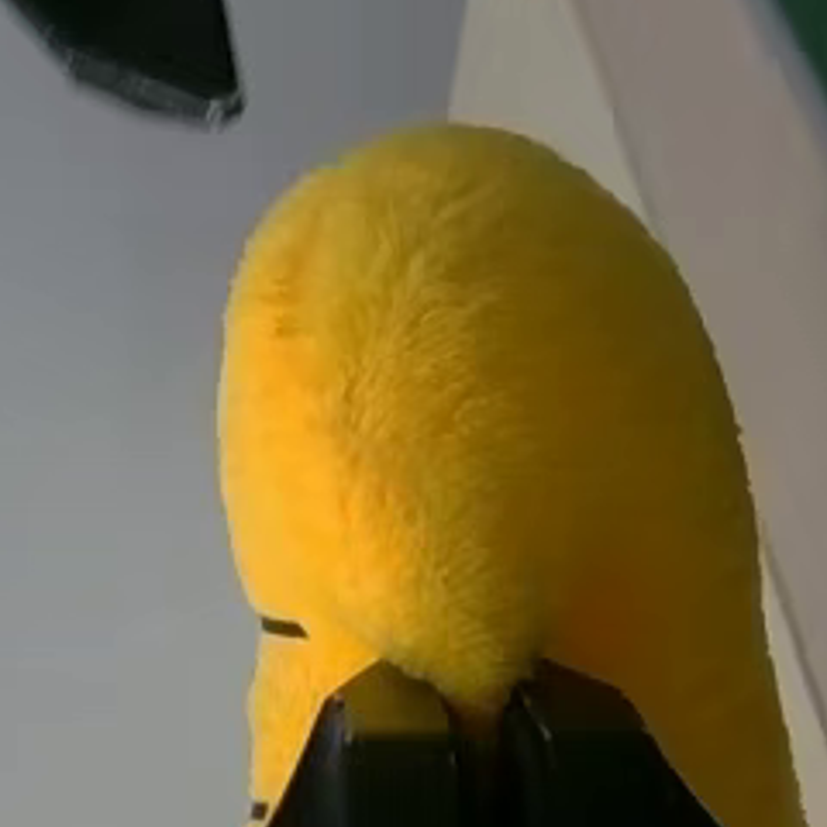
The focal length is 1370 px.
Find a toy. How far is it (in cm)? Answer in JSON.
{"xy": [477, 466], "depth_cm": 8.9}
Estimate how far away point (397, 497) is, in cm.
9.0
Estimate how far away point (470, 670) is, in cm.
9.0
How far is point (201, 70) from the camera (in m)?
0.208
